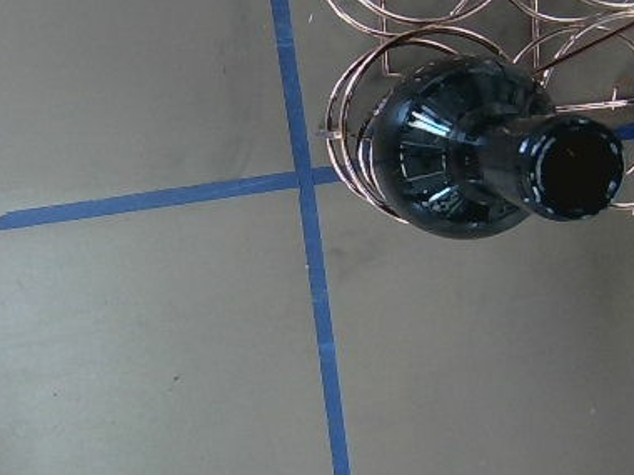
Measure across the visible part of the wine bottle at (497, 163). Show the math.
Physical span ≈ 6.6 cm
Opposite edges: (477, 56), (509, 227)
Apparent span = √((509 - 477)² + (227 - 56)²) = 174 px
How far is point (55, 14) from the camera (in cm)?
43.0
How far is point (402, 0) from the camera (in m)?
0.437
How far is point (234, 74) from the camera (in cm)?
43.9
